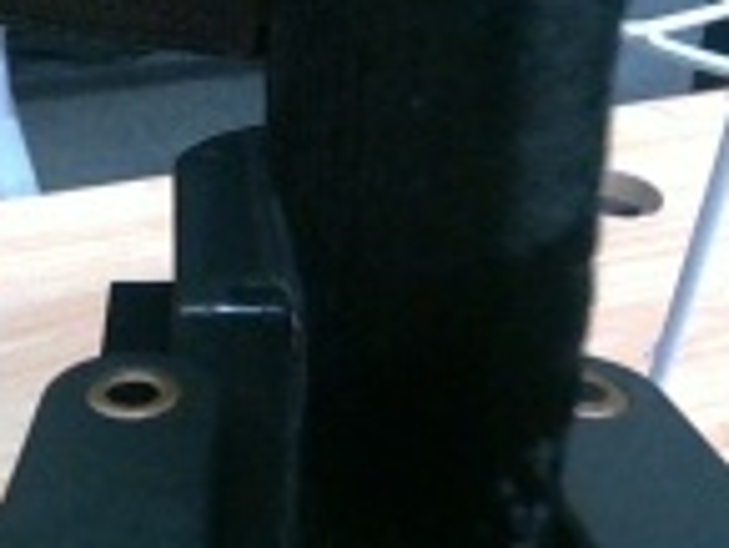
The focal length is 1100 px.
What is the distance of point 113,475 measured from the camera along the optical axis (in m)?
0.067

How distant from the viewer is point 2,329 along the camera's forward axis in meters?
0.451

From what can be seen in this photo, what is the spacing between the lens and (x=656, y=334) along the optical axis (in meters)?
0.502

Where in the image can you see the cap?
[434,163]

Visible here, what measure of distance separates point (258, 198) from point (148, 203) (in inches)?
17.72

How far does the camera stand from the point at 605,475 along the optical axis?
73mm

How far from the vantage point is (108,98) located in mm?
1852

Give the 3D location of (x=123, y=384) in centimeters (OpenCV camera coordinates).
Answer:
(-1.7, 0.8, 7.7)

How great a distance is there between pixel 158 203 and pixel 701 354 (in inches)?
10.19

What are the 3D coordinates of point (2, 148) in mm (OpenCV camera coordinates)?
(-546, -188, 1580)

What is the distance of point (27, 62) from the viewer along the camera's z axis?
6.319ft

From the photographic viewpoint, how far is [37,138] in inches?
67.05

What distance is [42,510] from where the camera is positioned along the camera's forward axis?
0.064m
